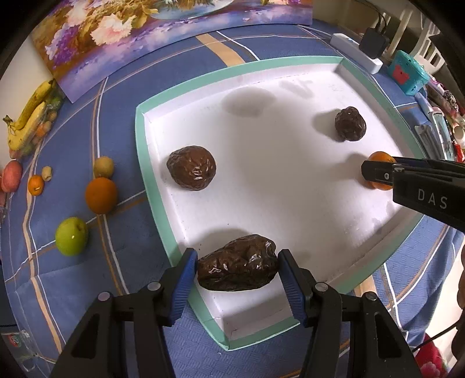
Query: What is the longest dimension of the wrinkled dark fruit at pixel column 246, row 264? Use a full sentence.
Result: The span of the wrinkled dark fruit at pixel column 246, row 264 along its longest direction is 51 mm.
